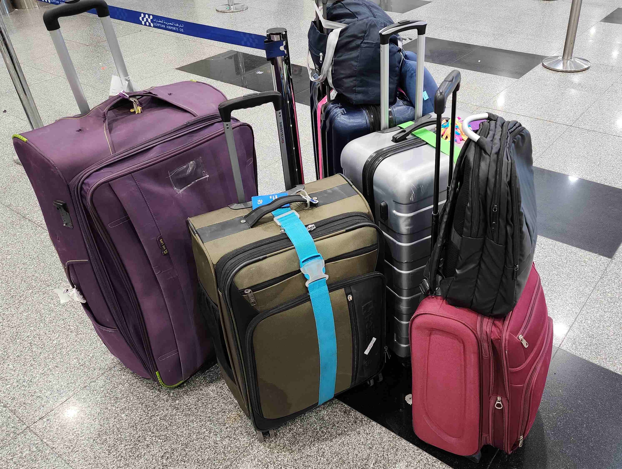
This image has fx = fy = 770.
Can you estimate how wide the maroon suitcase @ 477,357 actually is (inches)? roughly 13.8 in
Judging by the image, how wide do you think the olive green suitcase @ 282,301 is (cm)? roughly 47.0 cm
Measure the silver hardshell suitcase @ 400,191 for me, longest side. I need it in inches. roughly 35.2 in
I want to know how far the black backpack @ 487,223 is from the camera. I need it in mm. roughly 1760 mm
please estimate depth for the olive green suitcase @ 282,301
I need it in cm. roughly 190.6 cm
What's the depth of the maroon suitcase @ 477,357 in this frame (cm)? roughly 185.9 cm
